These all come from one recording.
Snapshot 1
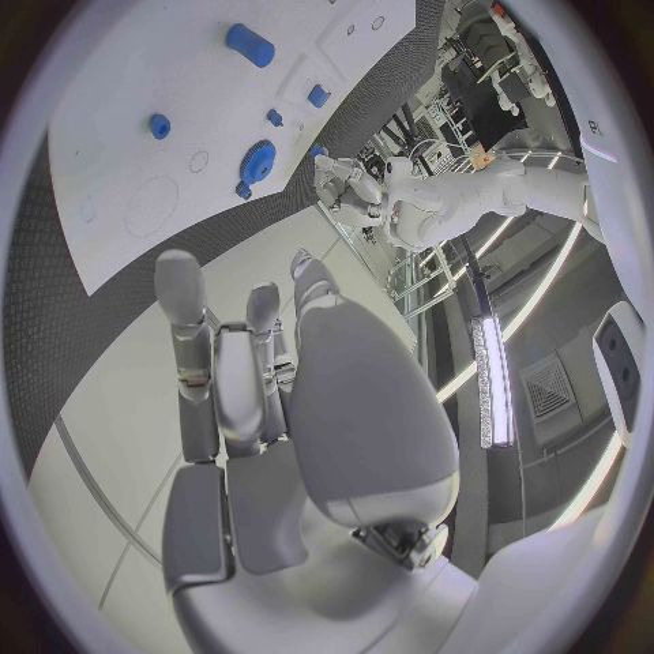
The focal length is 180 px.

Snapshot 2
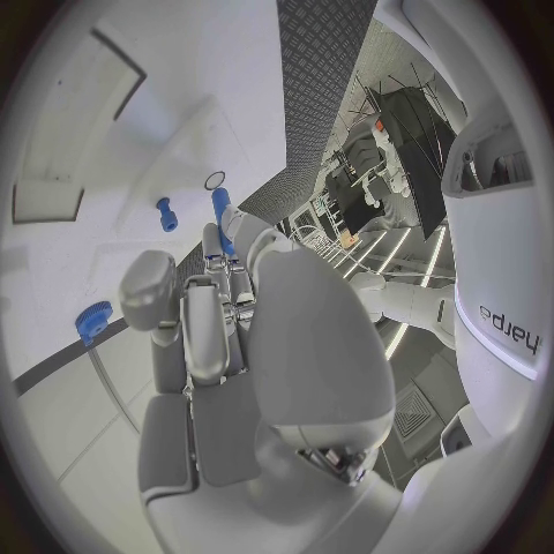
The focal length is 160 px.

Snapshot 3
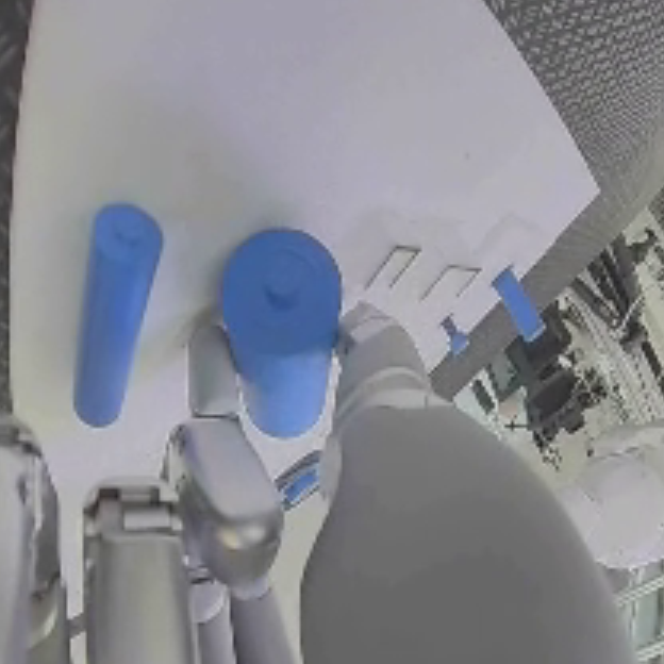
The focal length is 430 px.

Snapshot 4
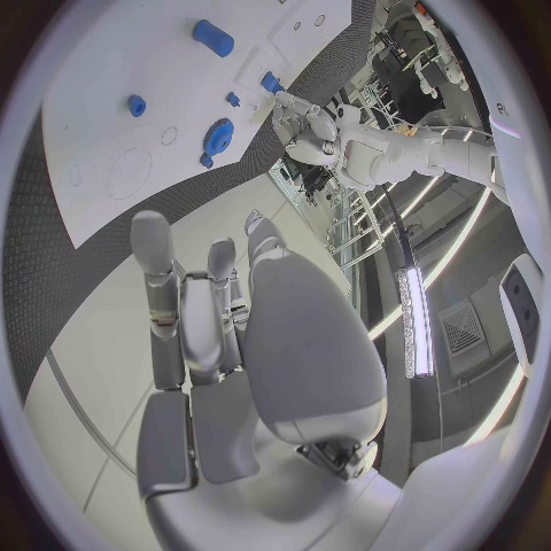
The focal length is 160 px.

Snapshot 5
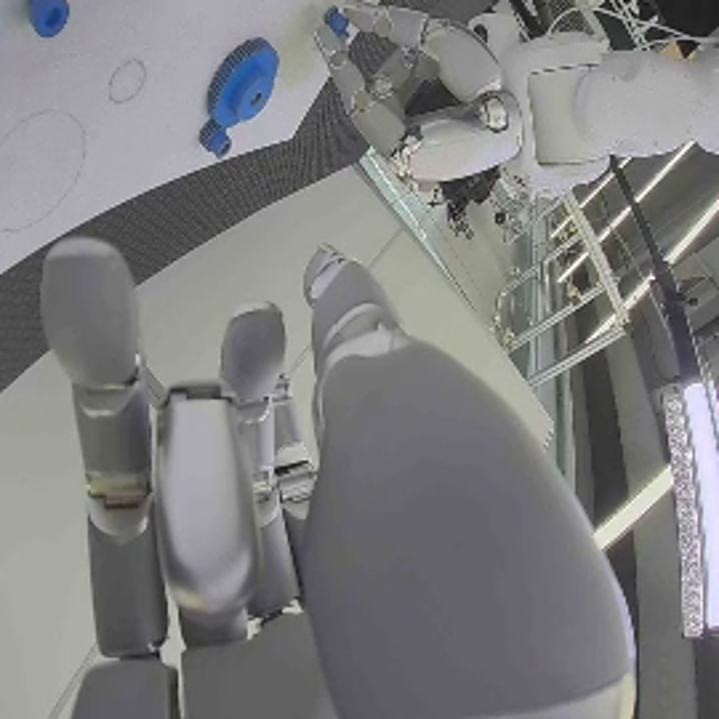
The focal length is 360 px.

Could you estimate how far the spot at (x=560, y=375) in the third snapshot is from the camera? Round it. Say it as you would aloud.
Sixty-six inches
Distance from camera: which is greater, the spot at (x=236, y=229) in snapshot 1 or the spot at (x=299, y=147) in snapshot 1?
The spot at (x=236, y=229) in snapshot 1
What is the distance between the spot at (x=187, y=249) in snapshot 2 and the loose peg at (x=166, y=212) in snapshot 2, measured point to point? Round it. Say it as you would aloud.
Six inches
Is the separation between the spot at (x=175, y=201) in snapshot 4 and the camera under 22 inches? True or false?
True
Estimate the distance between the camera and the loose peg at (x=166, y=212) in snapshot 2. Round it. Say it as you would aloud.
Four inches
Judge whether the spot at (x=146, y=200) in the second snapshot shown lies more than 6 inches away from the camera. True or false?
False
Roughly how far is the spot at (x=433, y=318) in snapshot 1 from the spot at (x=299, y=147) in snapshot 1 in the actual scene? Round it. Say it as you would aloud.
One hundred six inches
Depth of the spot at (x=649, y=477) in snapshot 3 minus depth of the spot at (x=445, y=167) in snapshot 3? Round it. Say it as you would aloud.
Seven inches
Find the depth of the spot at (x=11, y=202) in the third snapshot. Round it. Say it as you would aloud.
Three inches
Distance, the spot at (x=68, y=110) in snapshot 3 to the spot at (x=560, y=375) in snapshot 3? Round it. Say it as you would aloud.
Seventy-five inches
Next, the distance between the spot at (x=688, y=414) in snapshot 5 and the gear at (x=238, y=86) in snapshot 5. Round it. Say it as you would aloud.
Twenty-nine inches
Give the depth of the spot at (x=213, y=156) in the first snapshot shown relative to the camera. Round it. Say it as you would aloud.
Six inches
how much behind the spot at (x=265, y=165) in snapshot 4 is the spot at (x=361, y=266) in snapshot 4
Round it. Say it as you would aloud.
Sixty-eight inches
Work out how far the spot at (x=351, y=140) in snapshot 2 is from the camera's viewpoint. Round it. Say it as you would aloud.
Forty-three inches
